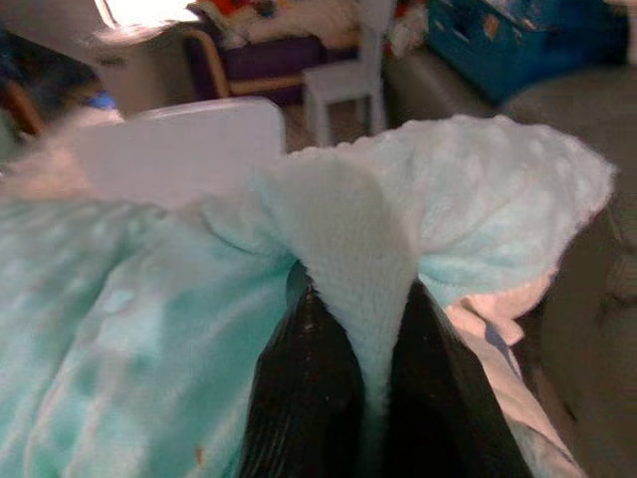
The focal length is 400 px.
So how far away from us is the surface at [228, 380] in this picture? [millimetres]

Somewhere near 88 mm.

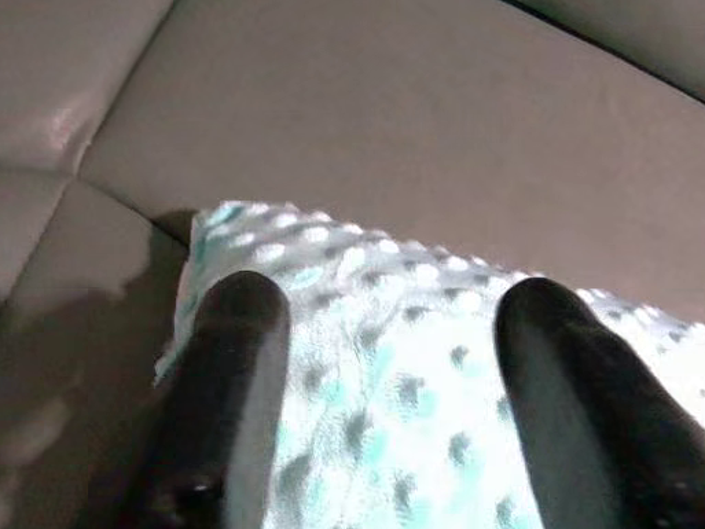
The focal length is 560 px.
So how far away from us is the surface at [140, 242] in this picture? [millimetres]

Somewhere near 283 mm.

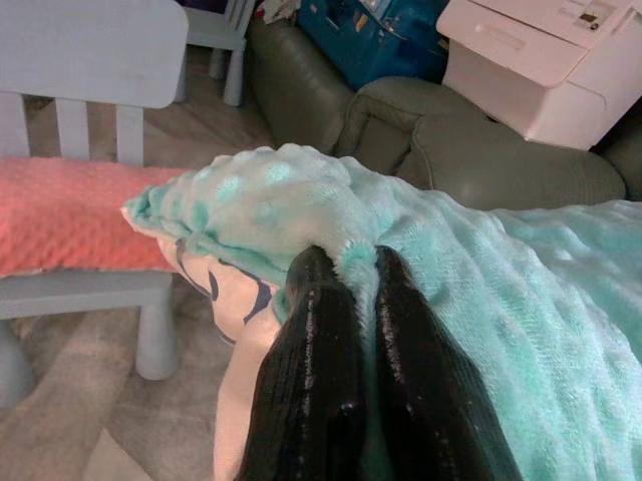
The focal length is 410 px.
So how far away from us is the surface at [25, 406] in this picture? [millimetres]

Somewhere near 764 mm.

